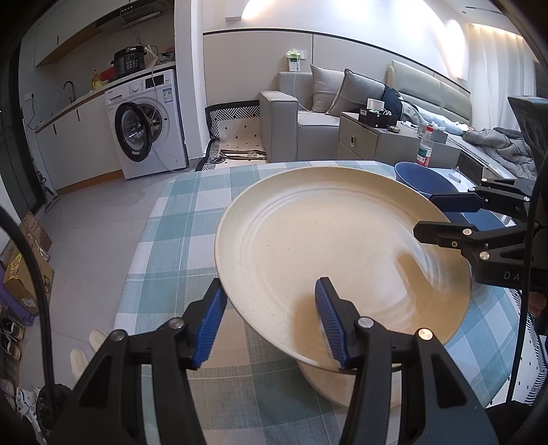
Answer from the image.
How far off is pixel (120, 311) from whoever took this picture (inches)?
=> 8.8 inches
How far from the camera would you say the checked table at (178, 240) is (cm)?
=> 33.7 centimetres
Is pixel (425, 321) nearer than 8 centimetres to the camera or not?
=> No
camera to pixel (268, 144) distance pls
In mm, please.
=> 1467 millimetres
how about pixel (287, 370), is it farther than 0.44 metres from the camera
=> No
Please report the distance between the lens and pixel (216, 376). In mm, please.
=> 178 millimetres
